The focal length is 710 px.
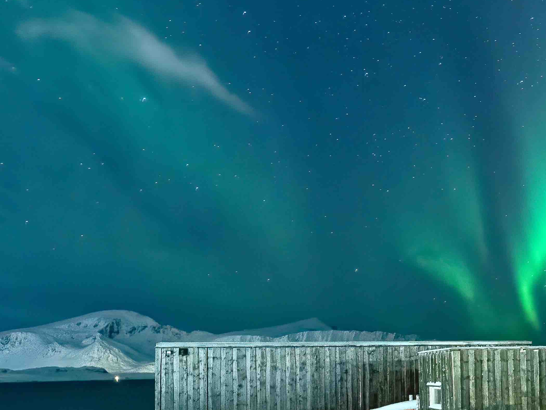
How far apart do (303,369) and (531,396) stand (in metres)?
5.90

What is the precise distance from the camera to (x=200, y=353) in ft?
59.2

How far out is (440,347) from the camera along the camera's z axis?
19.0 metres

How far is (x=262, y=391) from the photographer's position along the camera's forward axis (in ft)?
58.6

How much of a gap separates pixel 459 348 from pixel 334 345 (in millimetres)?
3548

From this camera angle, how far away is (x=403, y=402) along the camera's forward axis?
718 inches

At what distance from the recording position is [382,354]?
1873 cm

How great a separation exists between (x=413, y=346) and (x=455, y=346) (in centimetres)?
140

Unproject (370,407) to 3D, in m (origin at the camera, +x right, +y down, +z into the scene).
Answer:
(2.55, 5.26, 18.39)

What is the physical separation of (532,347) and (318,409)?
5.82 metres

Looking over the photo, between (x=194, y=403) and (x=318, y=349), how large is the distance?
3384 millimetres

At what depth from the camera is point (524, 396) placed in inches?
565

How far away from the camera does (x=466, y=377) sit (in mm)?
14184

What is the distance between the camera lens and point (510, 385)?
14.3 meters

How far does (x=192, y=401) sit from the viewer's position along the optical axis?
17.7m

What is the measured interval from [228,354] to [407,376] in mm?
4821

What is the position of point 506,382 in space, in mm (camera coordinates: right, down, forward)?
(4764, 3644, 14314)

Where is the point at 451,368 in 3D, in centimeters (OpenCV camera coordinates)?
(357, 328, 1405)
